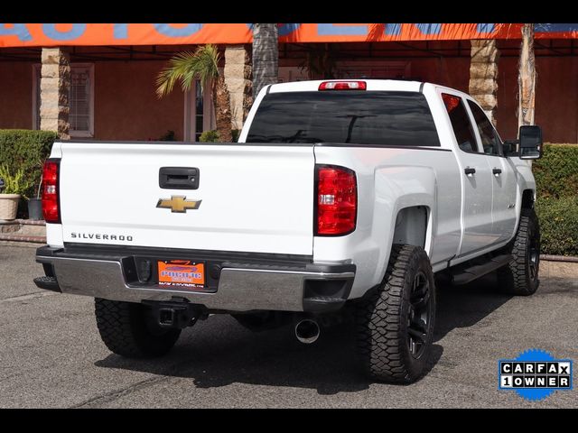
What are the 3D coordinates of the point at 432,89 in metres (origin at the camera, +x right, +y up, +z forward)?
(1.13, 1.00, 6.97)

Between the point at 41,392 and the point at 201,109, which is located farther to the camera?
the point at 201,109

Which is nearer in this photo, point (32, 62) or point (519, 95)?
point (519, 95)

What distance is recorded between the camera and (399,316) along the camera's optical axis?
17.7ft

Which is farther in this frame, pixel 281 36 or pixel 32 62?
pixel 32 62

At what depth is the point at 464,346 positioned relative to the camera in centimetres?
678

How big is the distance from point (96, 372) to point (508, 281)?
4.69 m

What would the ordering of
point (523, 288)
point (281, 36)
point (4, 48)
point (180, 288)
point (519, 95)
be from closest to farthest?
1. point (180, 288)
2. point (523, 288)
3. point (519, 95)
4. point (281, 36)
5. point (4, 48)

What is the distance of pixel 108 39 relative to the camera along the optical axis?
680 inches

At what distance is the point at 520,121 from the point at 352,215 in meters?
9.06

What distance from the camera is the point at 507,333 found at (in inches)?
287

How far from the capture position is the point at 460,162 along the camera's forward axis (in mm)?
6785

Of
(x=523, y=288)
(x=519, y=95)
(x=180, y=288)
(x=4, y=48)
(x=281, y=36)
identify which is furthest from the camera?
(x=4, y=48)

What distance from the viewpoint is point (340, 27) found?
15.6 m

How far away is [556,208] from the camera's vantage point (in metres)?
11.3

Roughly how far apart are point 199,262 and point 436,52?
1486cm

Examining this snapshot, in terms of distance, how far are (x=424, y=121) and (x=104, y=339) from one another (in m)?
2.96

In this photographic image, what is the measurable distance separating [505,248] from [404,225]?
10.3 ft

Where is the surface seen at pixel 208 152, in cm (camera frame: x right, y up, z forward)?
(-47, 38, 514)

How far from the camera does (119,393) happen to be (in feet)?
17.8

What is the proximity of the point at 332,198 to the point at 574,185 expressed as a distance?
9616mm

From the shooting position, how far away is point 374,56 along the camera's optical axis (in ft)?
64.8

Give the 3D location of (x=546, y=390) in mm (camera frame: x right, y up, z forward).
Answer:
(1613, -1088, 5520)
